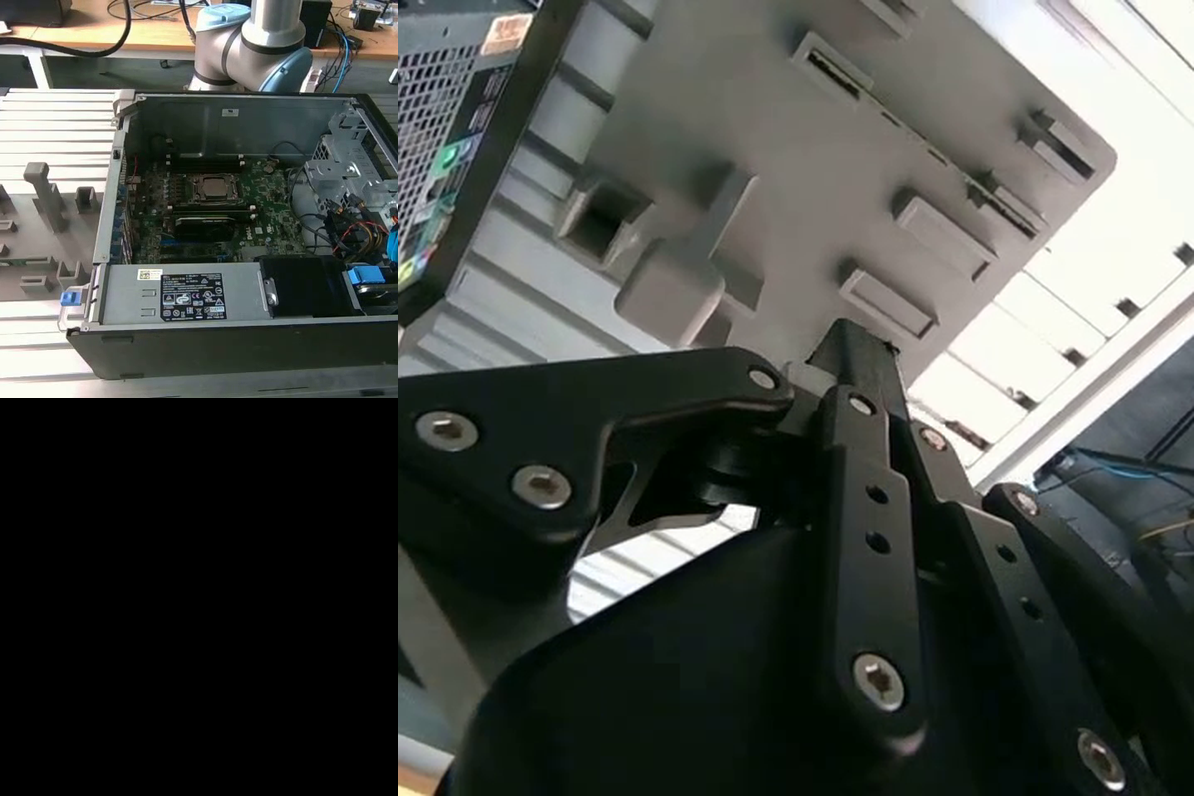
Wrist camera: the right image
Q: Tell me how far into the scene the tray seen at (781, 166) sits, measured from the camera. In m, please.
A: About 0.329m from the camera.
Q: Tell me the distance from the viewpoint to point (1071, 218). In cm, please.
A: It's 34.0cm away.
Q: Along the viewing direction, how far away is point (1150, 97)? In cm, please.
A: Its depth is about 30.8cm.
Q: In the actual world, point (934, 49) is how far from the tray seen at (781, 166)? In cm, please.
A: The distance is about 8.9cm.
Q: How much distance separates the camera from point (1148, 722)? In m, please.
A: Looks like 0.088m.
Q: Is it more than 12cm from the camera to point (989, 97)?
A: Yep.
